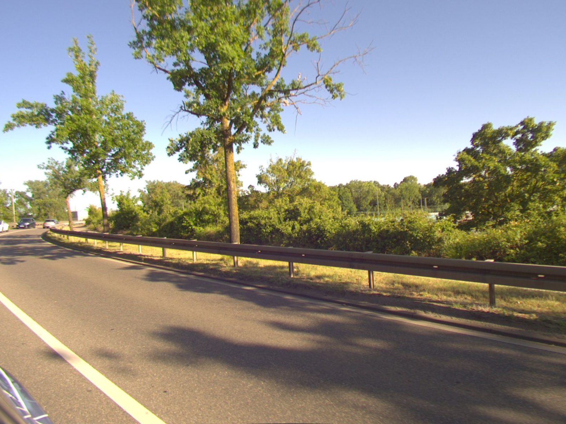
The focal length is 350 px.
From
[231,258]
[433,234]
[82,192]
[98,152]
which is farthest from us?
[82,192]

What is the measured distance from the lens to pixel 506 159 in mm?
13055

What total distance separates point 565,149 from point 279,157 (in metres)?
11.5

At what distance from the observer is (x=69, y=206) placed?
89.7 feet

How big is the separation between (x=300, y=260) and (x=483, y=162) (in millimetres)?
9625

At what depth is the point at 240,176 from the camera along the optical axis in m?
23.0

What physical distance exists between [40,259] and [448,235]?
1435cm

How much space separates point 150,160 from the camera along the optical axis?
20056mm

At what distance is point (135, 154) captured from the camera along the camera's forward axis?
19.3 meters

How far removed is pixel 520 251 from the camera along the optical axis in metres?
8.11

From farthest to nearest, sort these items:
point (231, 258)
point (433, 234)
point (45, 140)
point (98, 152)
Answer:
point (45, 140) → point (98, 152) → point (231, 258) → point (433, 234)

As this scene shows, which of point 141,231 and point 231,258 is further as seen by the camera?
point 141,231

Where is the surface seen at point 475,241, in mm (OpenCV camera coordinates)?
(5180, 776, 9368)

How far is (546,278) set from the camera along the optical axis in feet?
14.2

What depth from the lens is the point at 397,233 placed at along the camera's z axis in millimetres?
9881

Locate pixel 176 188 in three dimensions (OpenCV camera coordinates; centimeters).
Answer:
(-638, -140, 2138)

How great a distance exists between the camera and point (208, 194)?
20113 millimetres

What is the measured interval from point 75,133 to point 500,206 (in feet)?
69.3

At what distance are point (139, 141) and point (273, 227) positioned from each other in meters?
9.66

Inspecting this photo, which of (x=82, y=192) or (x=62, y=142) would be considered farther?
(x=82, y=192)

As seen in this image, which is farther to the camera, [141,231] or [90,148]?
[141,231]

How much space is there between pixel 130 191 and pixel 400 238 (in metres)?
23.9

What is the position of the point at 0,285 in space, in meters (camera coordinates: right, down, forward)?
(-6.47, 1.64, 8.26)
